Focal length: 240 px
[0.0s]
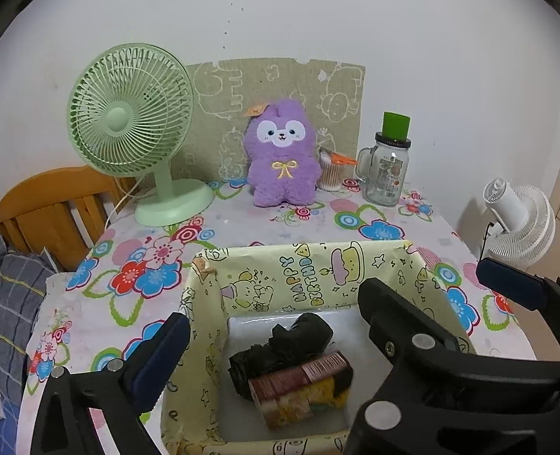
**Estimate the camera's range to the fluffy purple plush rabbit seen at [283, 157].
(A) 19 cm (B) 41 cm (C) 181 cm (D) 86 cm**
(B)

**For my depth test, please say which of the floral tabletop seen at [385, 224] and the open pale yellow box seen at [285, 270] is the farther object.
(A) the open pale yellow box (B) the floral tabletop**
(B)

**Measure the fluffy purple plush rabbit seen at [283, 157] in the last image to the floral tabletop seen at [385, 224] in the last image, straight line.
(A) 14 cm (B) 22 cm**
(B)

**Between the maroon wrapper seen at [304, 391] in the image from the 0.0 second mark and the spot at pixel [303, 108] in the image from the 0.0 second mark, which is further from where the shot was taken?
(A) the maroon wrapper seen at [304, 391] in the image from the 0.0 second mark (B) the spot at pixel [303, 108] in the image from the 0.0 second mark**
(B)

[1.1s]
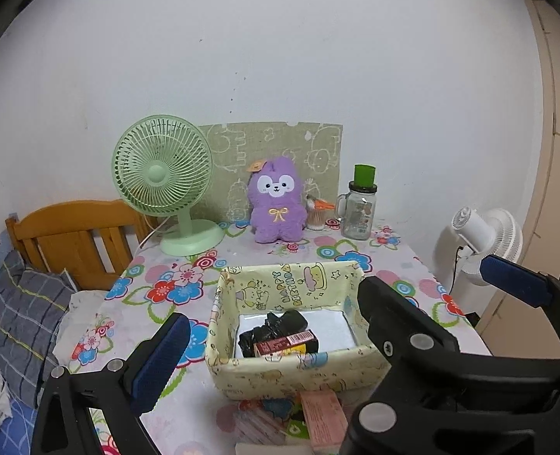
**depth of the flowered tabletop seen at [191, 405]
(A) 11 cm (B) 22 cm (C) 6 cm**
(B)

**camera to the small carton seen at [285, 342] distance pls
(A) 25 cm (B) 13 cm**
(A)

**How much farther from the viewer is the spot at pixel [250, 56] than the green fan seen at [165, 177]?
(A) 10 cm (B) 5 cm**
(A)

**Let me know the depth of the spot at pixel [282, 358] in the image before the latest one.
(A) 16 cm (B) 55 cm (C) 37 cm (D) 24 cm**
(A)

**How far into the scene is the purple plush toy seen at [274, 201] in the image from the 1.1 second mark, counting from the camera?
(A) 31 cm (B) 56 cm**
(B)

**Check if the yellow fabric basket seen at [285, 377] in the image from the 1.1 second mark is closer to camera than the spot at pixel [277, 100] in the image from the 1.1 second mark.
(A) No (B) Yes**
(B)

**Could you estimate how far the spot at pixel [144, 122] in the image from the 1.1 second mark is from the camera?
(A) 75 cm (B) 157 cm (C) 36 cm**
(C)

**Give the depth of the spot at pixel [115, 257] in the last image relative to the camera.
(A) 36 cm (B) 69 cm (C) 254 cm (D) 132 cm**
(B)

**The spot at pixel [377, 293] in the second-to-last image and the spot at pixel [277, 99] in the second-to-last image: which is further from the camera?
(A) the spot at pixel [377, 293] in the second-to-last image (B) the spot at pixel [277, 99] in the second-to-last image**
(B)

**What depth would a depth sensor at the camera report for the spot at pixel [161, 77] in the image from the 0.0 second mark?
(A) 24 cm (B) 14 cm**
(A)

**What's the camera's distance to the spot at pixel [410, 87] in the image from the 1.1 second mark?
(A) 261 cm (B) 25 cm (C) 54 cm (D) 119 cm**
(C)

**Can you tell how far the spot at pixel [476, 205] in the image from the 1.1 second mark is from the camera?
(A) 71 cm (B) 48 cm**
(A)

